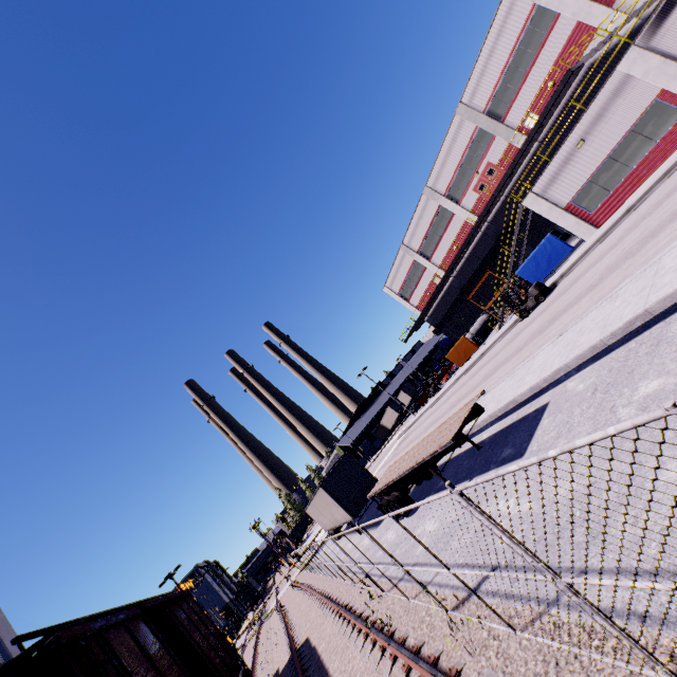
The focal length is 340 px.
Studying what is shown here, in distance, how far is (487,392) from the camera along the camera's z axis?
52.3 ft

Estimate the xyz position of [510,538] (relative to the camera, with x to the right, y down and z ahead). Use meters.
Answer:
(1.49, 1.73, 2.93)

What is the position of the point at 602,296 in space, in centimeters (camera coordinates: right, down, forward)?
(927, -147, 1189)

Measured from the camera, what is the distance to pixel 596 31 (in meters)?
22.5

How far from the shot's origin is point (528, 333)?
19.1 m

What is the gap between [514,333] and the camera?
23531 mm

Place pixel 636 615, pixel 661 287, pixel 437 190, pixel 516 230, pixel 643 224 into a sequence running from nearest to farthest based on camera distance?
pixel 636 615
pixel 661 287
pixel 643 224
pixel 516 230
pixel 437 190

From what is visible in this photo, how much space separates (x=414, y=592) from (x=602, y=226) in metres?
23.3

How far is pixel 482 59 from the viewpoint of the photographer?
27.2 metres

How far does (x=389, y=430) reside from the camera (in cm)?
7469

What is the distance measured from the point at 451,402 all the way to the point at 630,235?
1636 cm

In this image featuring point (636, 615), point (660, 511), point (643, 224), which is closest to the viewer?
point (636, 615)

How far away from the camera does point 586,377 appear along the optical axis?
895 cm

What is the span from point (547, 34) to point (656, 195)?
17.2m

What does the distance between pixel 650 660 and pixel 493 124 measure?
1395 inches

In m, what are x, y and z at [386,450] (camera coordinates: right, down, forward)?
(7.97, 18.47, 56.03)

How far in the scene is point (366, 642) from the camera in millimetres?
8078

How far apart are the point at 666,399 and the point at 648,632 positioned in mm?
4006

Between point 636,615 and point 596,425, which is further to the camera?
point 596,425

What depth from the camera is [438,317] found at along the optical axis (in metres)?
46.6

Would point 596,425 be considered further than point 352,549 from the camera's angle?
No

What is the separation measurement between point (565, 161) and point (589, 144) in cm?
140

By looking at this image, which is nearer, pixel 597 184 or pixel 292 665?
pixel 292 665
